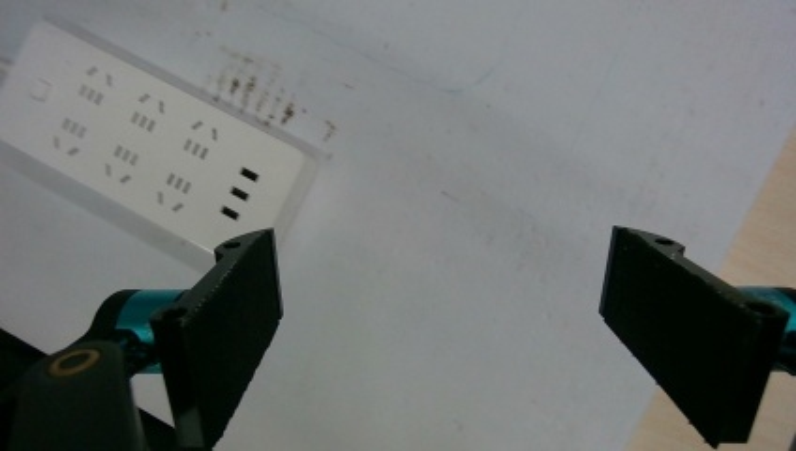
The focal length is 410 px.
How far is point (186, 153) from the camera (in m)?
0.266
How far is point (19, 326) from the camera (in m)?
0.299
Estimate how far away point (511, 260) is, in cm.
27.6
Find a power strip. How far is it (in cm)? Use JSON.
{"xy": [173, 156], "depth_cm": 26.6}
